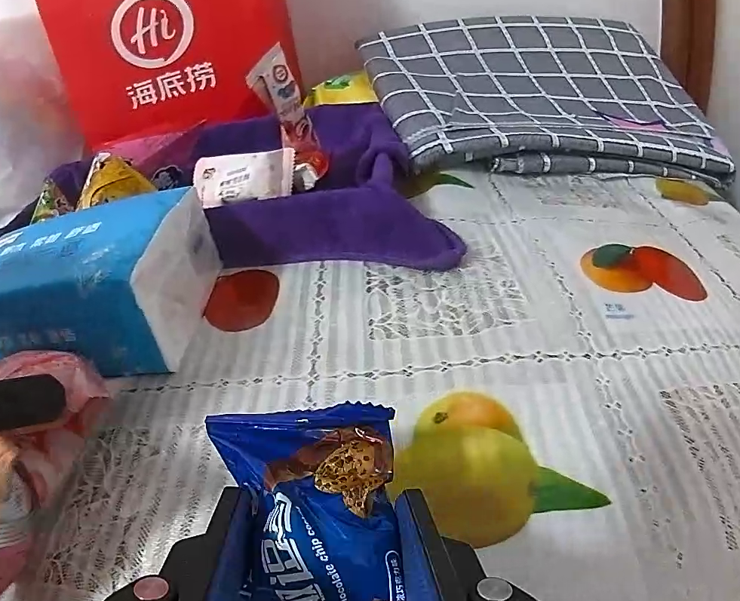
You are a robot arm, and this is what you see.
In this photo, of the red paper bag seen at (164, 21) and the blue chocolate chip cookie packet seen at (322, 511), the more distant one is the red paper bag.
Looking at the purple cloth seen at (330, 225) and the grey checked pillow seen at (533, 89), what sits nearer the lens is the purple cloth.
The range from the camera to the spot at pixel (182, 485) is 15.0 cm.
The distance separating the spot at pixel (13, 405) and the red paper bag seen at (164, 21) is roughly 37.8 cm.
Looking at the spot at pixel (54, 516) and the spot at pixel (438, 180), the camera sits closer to the spot at pixel (54, 516).
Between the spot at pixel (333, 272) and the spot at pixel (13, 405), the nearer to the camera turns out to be the spot at pixel (13, 405).
